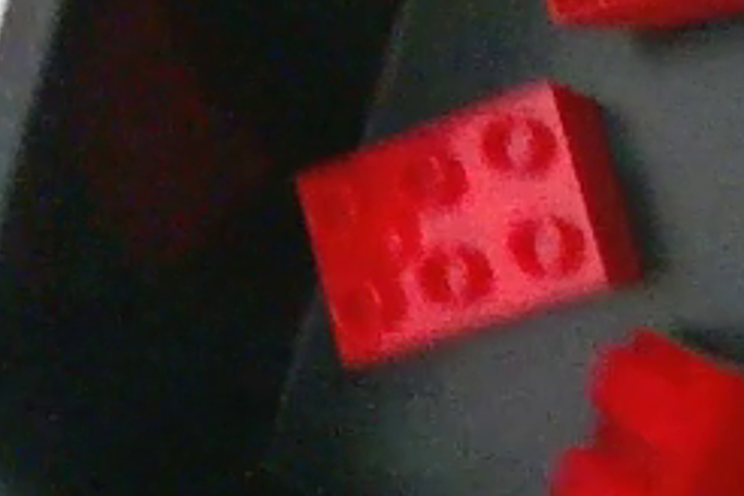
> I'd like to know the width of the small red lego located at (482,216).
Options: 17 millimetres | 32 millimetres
32 millimetres
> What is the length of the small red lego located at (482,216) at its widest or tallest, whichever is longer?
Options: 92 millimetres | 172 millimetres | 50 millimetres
50 millimetres
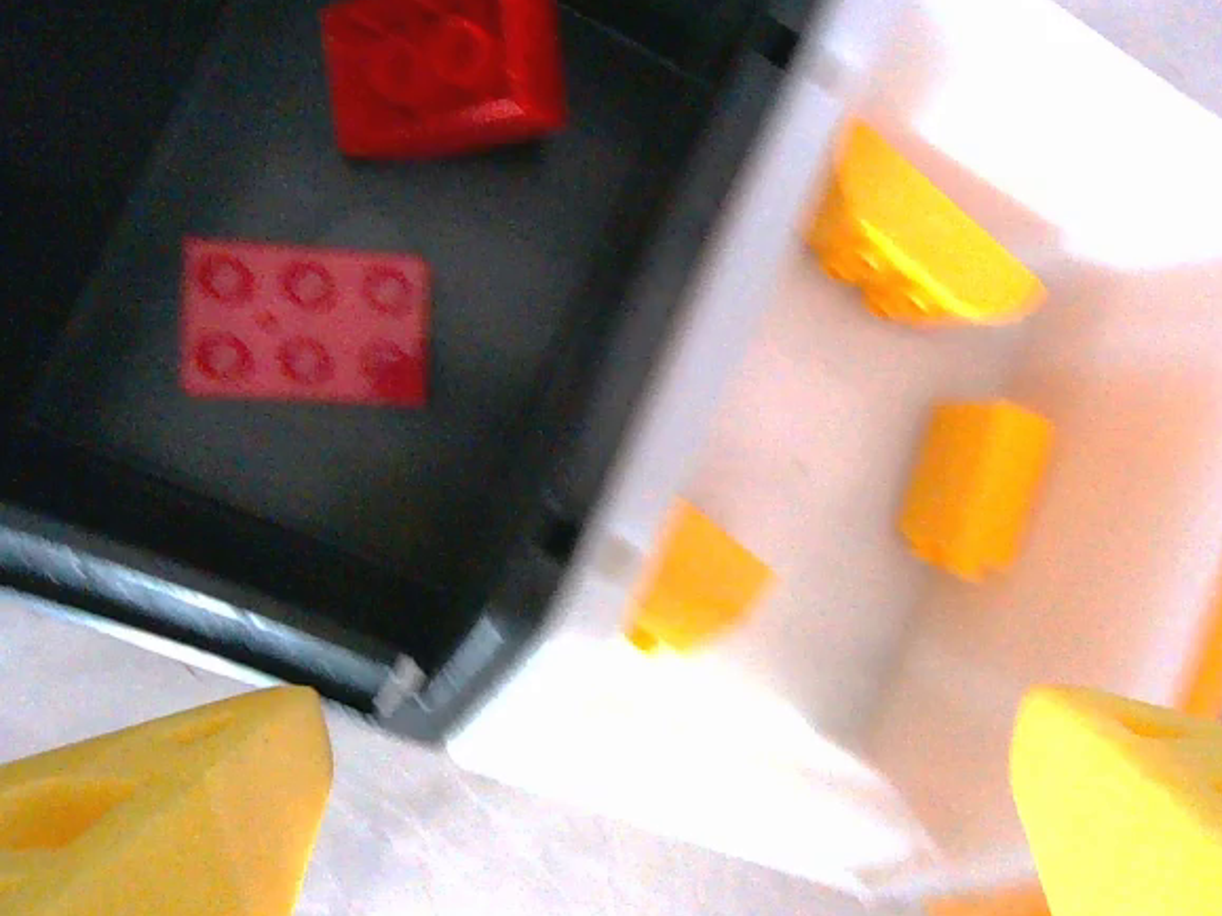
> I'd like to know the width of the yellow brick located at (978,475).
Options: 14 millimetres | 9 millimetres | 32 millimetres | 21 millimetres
32 millimetres
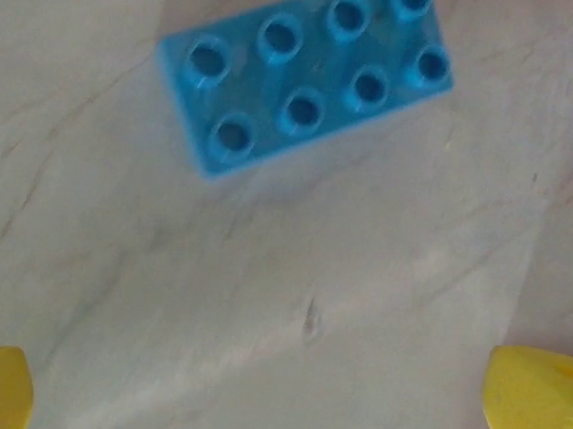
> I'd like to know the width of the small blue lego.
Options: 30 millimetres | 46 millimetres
30 millimetres
